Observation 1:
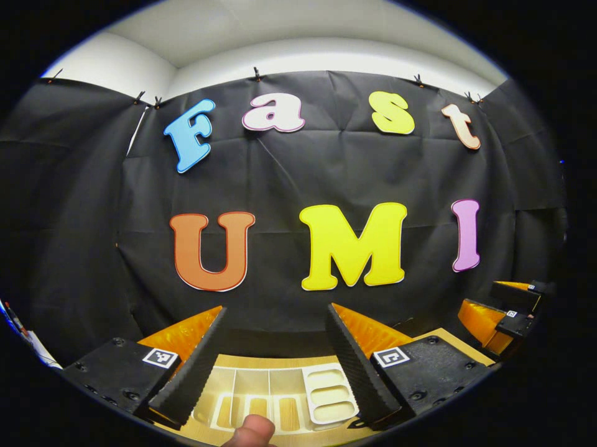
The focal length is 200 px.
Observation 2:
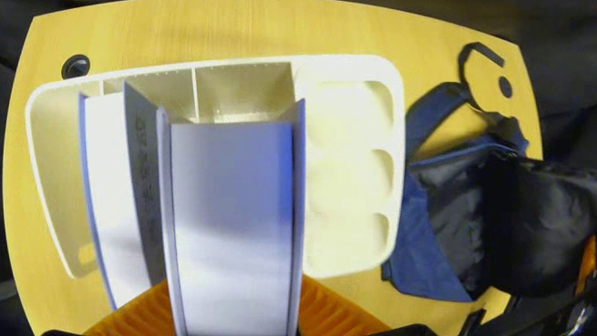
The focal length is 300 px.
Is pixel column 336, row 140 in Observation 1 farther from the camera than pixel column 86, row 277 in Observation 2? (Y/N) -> Y
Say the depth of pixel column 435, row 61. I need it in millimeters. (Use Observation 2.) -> 474mm
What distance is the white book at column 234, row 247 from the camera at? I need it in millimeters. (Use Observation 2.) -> 83mm
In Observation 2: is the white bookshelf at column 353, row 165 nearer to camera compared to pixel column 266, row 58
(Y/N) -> N
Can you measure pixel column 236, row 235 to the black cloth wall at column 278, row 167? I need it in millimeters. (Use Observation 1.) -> 286mm
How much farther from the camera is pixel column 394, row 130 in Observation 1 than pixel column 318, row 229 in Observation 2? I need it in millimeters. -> 355mm
